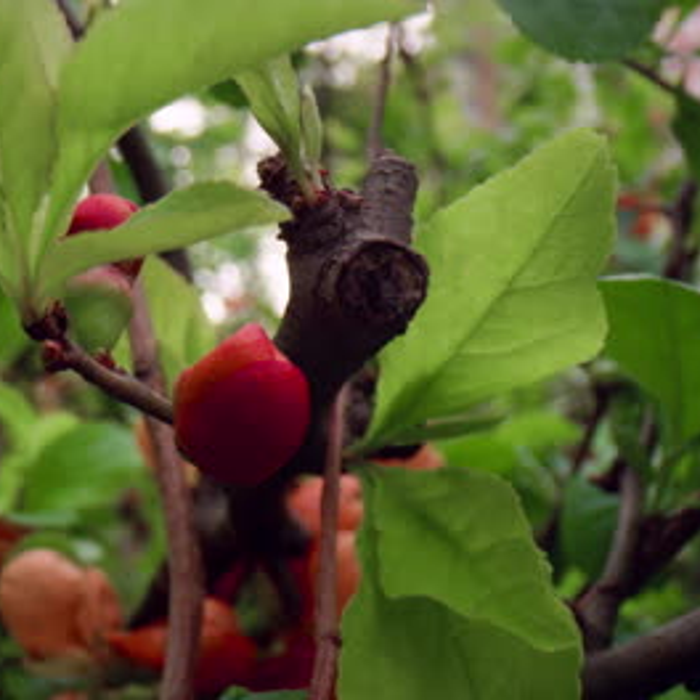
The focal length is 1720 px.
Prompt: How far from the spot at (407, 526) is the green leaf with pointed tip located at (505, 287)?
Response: 2.6 centimeters

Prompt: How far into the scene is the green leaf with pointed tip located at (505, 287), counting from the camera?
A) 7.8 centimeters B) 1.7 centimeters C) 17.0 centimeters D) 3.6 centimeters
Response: C)

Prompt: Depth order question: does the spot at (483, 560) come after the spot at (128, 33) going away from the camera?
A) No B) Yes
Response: B)

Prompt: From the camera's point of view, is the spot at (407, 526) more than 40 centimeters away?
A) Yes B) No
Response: B)

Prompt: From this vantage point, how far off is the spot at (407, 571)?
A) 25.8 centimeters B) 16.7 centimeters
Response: B)

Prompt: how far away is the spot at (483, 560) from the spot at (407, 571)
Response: 0.8 centimeters

